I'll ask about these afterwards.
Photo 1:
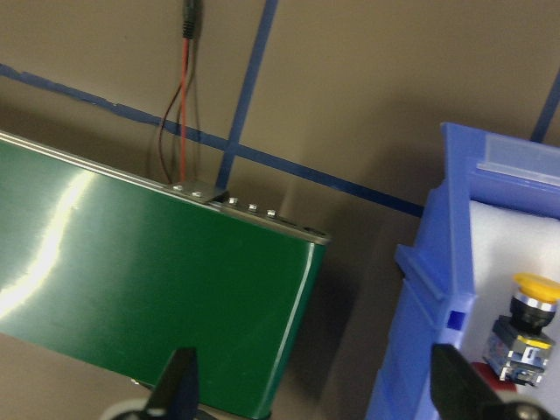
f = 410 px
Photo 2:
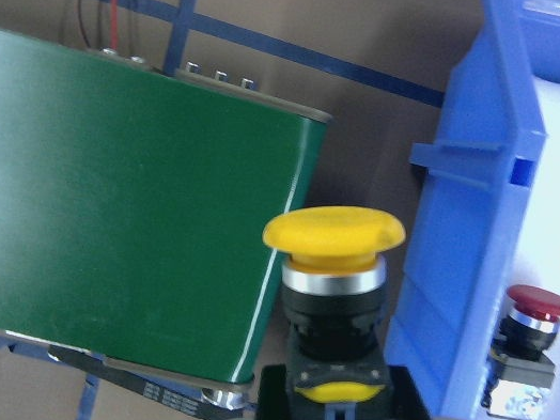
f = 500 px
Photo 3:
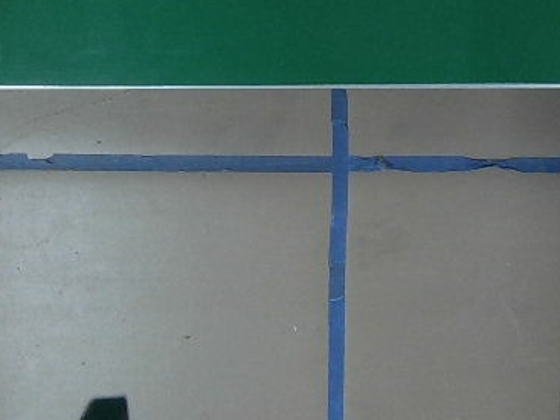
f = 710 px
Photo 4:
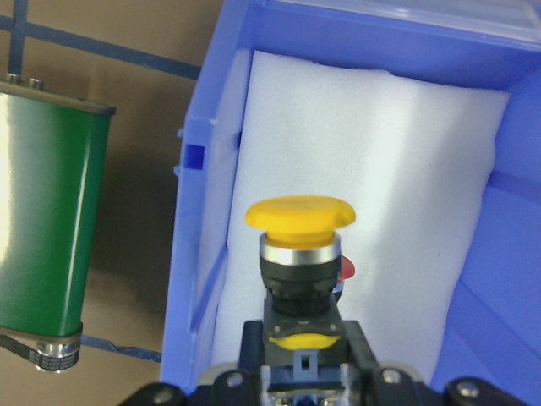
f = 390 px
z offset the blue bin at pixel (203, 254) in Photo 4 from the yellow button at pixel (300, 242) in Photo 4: 4.8 centimeters
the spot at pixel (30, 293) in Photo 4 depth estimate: 25.3 centimeters
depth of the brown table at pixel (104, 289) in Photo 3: 44.8 centimeters
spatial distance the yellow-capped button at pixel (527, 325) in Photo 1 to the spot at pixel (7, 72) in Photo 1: 47.5 centimeters
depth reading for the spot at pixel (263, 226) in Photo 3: 44.1 centimeters
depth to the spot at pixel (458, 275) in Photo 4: 28.9 centimeters
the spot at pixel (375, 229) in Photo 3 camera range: 44.1 centimeters
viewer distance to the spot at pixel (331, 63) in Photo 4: 26.1 centimeters
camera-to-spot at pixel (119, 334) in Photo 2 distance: 26.7 centimeters
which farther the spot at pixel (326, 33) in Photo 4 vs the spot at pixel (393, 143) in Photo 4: the spot at pixel (393, 143) in Photo 4
